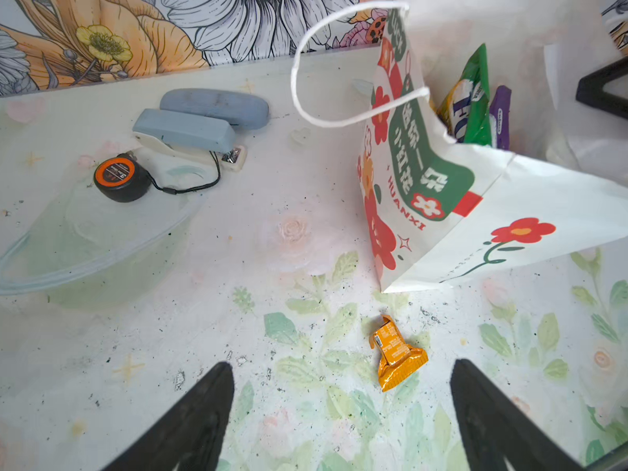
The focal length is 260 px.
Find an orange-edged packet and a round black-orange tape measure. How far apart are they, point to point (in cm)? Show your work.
Orange-edged packet: pixel (402, 358), depth ≈ 32.9 cm
Round black-orange tape measure: pixel (123, 179), depth ≈ 34.8 cm
Gap in the image plane ≈ 42.1 cm
Depth gap = 34.8 - 32.9 = 1.9 cm
Total distance = √(gap in the image plane² + depth gap²) = √(42.1² + 1.9²) = 42.1 cm
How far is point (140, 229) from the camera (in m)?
0.364
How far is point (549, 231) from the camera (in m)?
0.191
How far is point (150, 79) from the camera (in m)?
0.454
